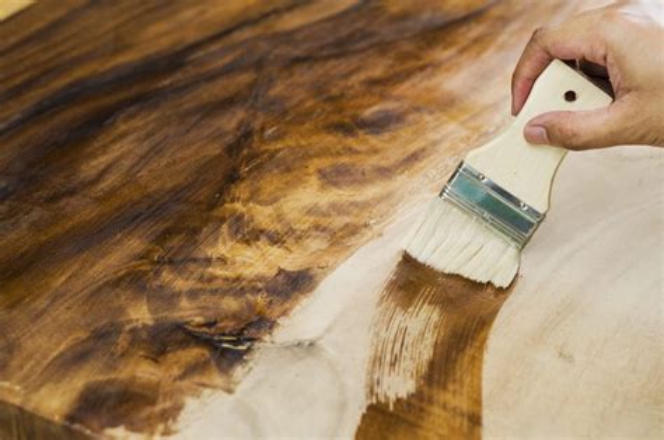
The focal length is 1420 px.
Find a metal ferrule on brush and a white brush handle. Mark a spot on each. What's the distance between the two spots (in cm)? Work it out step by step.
Metal ferrule on brush: pixel (492, 205), depth: about 81.5 cm
White brush handle: pixel (526, 156), depth: about 81.6 cm
Offset across the image: about 3.4 cm
Depth offset = 81.6 - 81.5 = 0.1 cm
Straight-line distance = sqrt(offset across the image^2 + depth offset^2) = sqrt(3.4^2 + 0.1^2) = 3.4 cm
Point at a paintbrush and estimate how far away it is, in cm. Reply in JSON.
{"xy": [500, 189], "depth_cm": 81.5}
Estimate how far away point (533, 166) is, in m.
0.816
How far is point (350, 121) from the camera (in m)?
0.907
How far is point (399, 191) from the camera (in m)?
0.863
